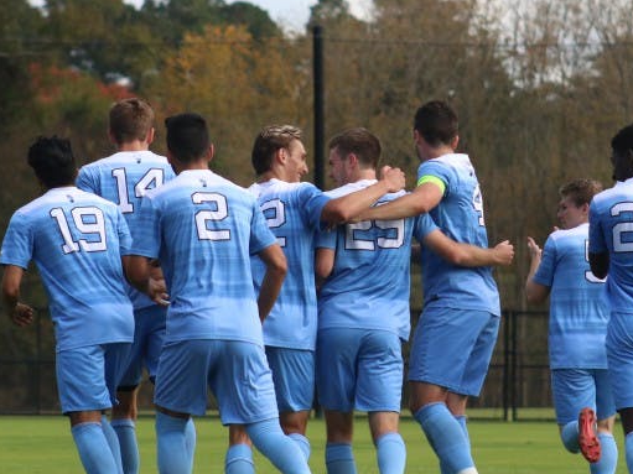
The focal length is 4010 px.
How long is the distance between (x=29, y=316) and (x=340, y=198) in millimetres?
1929

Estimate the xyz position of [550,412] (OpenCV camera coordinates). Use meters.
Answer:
(3.78, 2.84, 64.84)

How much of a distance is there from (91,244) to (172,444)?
1.43m

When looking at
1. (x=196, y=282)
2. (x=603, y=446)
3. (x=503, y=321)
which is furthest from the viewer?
(x=503, y=321)

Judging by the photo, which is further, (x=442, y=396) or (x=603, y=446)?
(x=603, y=446)

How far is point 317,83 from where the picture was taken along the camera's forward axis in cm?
5650

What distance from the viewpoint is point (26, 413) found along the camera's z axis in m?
64.3

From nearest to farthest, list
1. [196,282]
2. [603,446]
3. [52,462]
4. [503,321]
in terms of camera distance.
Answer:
[196,282], [603,446], [52,462], [503,321]

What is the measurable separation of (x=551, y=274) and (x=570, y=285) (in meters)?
0.26

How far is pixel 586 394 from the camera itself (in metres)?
24.2

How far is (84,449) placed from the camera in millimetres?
19809

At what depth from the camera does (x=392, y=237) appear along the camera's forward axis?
19810 mm

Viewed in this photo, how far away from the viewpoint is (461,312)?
20244 millimetres

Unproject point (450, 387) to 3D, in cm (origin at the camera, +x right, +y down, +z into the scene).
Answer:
(67, 76, 2018)

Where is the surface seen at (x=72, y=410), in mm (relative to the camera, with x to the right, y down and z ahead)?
(-1208, 859, 19888)

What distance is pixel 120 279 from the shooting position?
20370 millimetres

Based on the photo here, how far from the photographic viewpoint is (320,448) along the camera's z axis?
134 ft

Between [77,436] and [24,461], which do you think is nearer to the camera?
[77,436]

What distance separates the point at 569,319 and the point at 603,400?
1.85ft

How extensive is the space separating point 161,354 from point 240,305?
493mm

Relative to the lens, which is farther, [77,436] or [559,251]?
[559,251]

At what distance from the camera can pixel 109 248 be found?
2032cm

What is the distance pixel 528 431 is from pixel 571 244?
1072 inches
